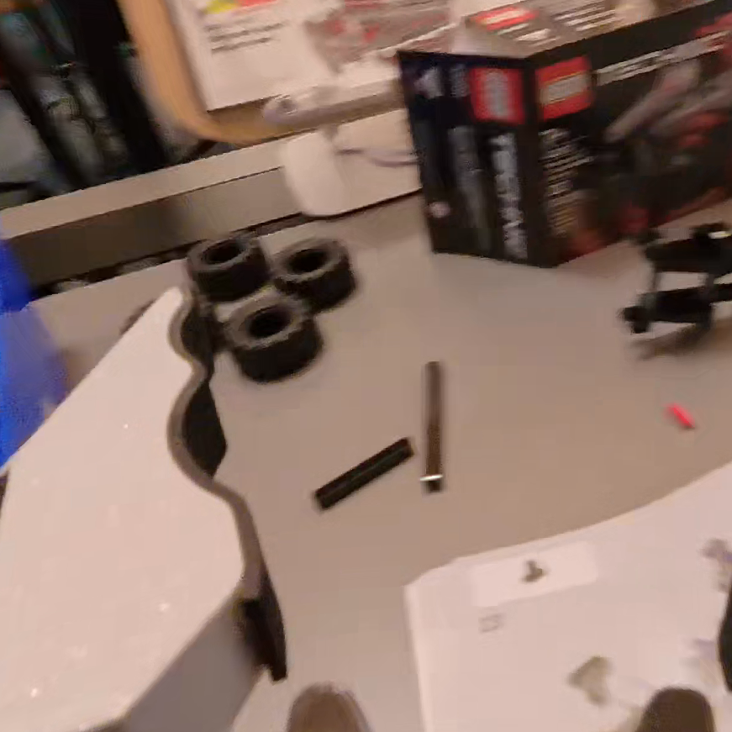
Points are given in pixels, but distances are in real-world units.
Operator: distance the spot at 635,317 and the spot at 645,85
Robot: 14.5 cm
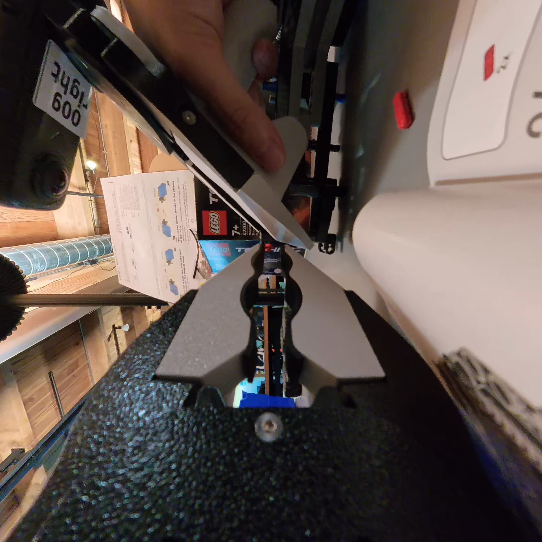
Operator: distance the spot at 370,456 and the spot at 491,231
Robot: 4.7 cm
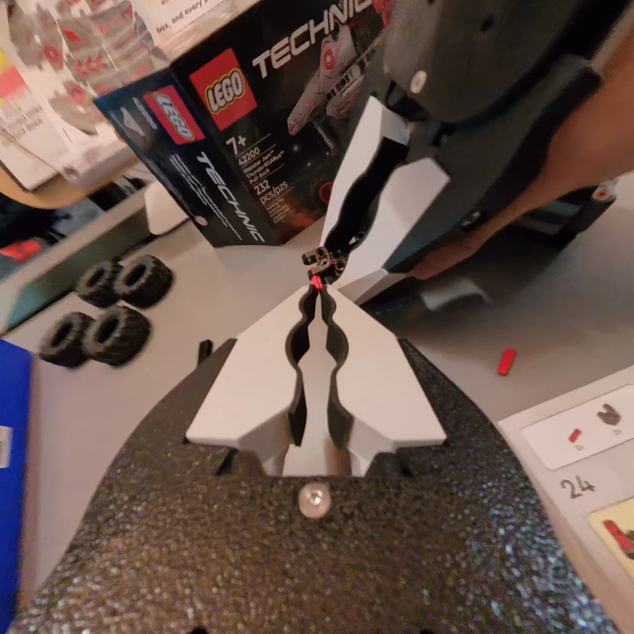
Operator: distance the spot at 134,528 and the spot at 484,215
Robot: 11.8 cm
